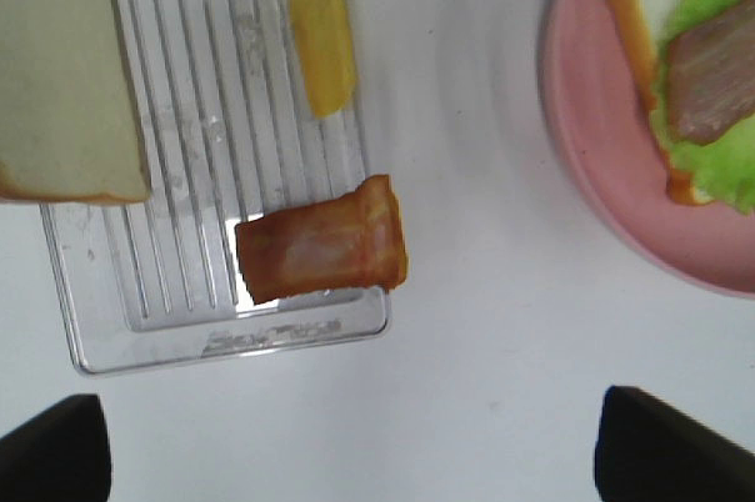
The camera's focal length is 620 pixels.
**If I pad the canvas so the plate near x=703, y=244 ends up centred, which side needs the extra padding, right or left?
A: right
B: left**
A

**If the tray near x=153, y=294 were knocked straight sideways toward the farther of the photo's left and right edges, which edge would it head for, left or right?
A: right
B: left**
A

